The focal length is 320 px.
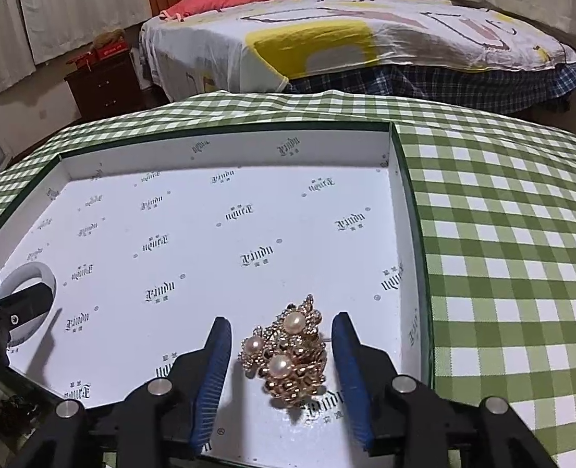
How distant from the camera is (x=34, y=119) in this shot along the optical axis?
1765 millimetres

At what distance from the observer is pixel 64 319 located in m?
0.161

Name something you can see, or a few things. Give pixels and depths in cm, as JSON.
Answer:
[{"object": "desk", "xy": [551, 281], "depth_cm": 14.1}, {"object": "tray", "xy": [238, 223], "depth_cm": 20.3}, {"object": "brooch", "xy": [290, 354], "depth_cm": 11.8}]

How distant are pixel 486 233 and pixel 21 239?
386mm

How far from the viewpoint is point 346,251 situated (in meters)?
0.175

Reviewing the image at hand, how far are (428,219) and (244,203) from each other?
0.122 meters

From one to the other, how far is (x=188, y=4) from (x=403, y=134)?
2.019m

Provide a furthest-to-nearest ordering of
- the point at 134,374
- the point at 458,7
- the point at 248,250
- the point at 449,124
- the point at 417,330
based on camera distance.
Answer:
the point at 458,7 → the point at 449,124 → the point at 248,250 → the point at 134,374 → the point at 417,330

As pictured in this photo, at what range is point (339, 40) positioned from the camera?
0.435 meters

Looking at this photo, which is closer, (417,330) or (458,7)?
(417,330)

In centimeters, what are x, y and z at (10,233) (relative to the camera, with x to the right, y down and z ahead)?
(-26.0, -0.4, 21.7)

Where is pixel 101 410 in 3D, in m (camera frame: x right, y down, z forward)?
(-0.051, 0.048, 0.067)

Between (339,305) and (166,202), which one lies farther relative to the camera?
(166,202)

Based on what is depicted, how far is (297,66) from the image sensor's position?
436mm

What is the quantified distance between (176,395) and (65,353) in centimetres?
12.5

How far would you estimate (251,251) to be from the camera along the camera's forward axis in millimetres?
184

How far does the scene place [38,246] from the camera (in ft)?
0.714

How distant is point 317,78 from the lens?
0.459 meters
